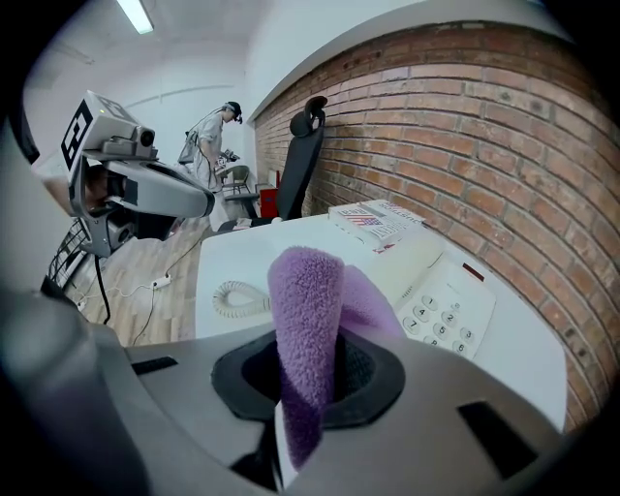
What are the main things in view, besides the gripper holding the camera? Purple cloth, telephone, white table, box, chairs, person, another gripper, brick wall
Taking the spot at pixel column 429, row 234 as the reference, how far behind it is the spot at pixel column 285, row 126 in depth? Report lengths in mm. Return JSON. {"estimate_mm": 715}
What's the z-distance of the spot at pixel column 327, row 231 from the camera? Report lengths in mm. Return JSON. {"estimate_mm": 349}
Please report how much more distance separates the camera from the phone at column 441, row 300 than from the cloth at column 308, row 290. Report lengths in mm. Return JSON. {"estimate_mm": 121}
Work out how far the phone at column 441, row 300 is from the spot at pixel column 429, row 234. Report lengths in mm. Return JSON. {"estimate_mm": 268}
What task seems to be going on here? A gripper is holding a purple cloth by a telephone, perhaps to wipe it.
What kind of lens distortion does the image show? Wide-angle fisheye distortion with dark corners
